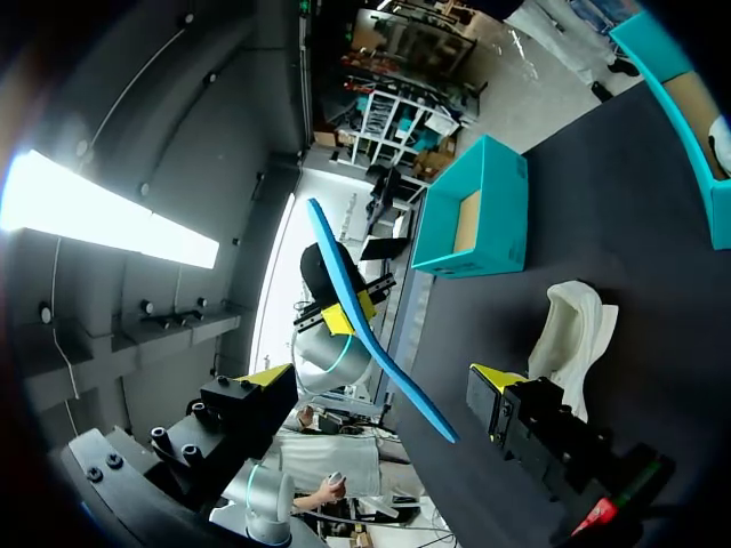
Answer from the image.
1. So how far is pixel (276, 255) from pixel (487, 234)? (Unit: feet) Answer in a sentence.
A string stretched from pixel (276, 255) to pixel (487, 234) would measure 15.6 ft.
2. please estimate depth for pixel (276, 255)
(Unit: feet) Answer in a sentence.
Along the camera's viewing axis, pixel (276, 255) is 14.9 ft out.
3. What's the as-the-crow-flies distance from pixel (462, 434) to pixel (294, 178)? (Unit: feet) Answer in a sentence.
A string stretched from pixel (462, 434) to pixel (294, 178) would measure 17.5 ft.
4. Which lies at the greater depth: pixel (462, 434) or pixel (490, 96)? Answer in a sentence.
Of pixel (462, 434) and pixel (490, 96), the one with the larger depth is pixel (490, 96).
5. which one is more distant pixel (475, 345) or pixel (487, 234)
Answer in a sentence.
Of pixel (475, 345) and pixel (487, 234), the one sitting further away is pixel (475, 345).
